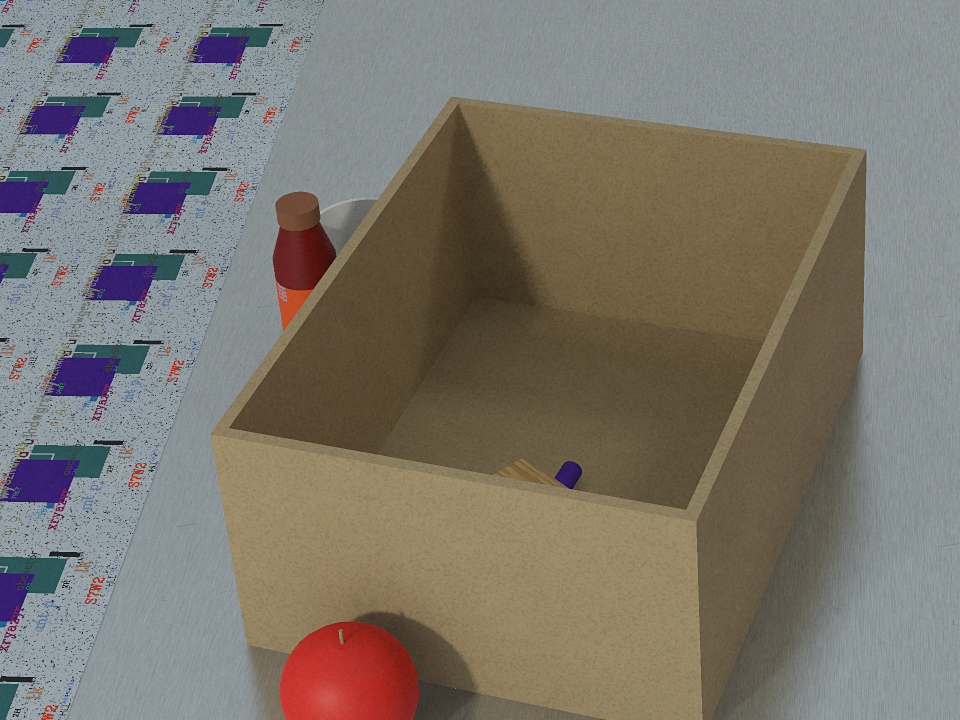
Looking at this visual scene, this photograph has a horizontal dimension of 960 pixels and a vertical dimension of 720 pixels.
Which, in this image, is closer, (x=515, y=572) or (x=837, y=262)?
(x=515, y=572)

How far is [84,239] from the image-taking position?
3.15m

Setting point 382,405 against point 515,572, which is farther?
point 382,405

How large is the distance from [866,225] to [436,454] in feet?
1.35

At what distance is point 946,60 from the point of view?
2.11m

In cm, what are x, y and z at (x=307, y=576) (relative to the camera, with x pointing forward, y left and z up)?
(154.0, 10.5, -13.2)

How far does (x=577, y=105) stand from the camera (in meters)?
2.10

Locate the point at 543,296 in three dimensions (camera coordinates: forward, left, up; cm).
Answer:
(185.9, -4.7, 4.7)

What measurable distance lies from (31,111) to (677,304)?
179.3cm

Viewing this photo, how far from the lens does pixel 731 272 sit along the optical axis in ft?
5.86

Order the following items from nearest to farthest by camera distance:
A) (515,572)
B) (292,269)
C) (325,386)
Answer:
1. (515,572)
2. (325,386)
3. (292,269)

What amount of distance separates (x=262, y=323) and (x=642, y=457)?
1.090ft

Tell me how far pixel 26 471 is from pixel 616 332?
113.4 centimetres

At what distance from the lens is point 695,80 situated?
2117 millimetres

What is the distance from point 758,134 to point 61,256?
1.32 m

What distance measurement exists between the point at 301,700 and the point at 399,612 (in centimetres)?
9.2

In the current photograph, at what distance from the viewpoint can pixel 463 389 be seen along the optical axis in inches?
70.51

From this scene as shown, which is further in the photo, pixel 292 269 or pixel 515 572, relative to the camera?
pixel 292 269

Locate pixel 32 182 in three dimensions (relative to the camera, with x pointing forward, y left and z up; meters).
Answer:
(3.272, 0.580, 0.230)

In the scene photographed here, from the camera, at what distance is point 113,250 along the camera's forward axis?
3128 millimetres

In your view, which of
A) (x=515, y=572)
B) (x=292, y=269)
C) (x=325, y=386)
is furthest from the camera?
(x=292, y=269)

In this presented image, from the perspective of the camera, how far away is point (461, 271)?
1844 millimetres

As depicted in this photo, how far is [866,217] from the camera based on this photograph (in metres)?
1.93
